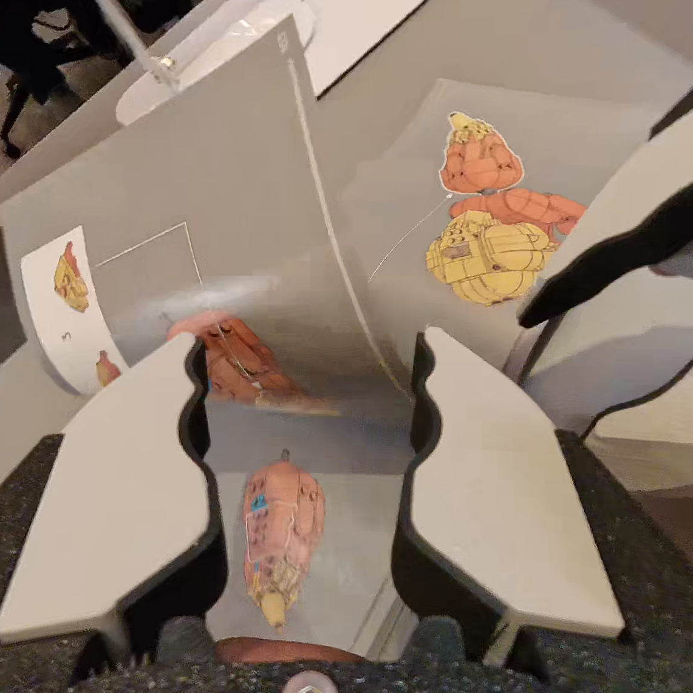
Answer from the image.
Hey, which is nearer the camera, point (408, 58) or point (573, 312)? -> point (573, 312)
Give me the range from the camera to point (232, 321). [centimetres] Just the number. -> 14
how far away is point (201, 585) from the camera in this shot
[centimetres] Just the number. -> 7
Work out how far point (325, 126) is from the camera's viewpoint. [centimetres] Just the number. -> 32
Let me know the depth of point (629, 384). [centimetres] Just the number. -> 20
